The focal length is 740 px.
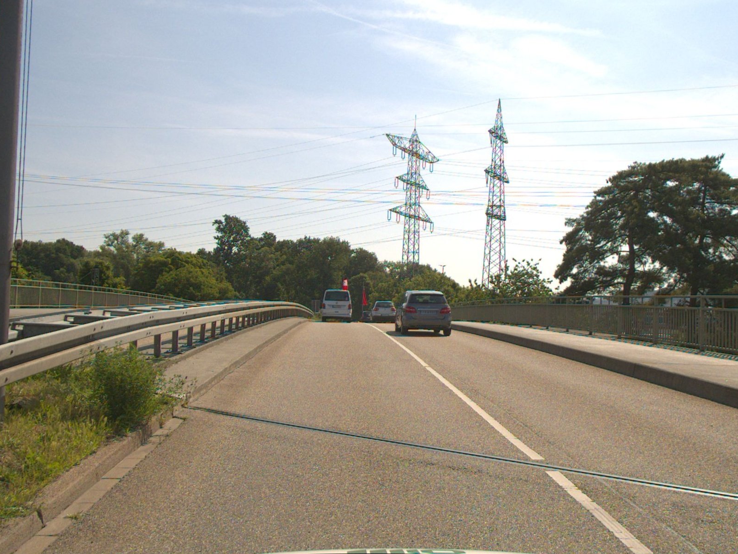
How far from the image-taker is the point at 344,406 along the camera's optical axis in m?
8.86

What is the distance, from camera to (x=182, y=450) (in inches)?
252

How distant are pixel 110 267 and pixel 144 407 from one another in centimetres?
5565

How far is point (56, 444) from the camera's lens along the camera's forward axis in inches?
211

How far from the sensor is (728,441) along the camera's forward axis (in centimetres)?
726

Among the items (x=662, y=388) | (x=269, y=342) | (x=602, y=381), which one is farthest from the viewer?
(x=269, y=342)

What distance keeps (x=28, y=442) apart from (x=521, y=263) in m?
66.8

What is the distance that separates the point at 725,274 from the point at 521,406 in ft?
95.7

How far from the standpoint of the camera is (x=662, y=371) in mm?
12245

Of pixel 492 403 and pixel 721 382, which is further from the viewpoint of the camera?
pixel 721 382

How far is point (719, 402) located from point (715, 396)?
49 cm

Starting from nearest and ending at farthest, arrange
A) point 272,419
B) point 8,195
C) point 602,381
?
point 8,195
point 272,419
point 602,381

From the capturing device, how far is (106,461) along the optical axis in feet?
18.4

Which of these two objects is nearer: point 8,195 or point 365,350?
point 8,195

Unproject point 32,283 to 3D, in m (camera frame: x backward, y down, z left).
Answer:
(-33.28, 0.29, 15.05)

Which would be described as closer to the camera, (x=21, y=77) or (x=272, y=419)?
(x=21, y=77)

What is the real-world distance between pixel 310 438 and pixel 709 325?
42.3 feet

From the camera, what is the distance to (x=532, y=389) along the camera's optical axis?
10.9 m

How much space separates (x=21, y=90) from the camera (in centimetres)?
579

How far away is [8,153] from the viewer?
5.69 metres

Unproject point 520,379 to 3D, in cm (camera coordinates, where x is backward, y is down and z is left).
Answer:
(-1220, 160, -247)

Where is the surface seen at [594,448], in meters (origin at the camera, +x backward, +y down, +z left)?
(-6.85, 1.50, -2.07)

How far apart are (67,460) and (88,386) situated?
1796 millimetres
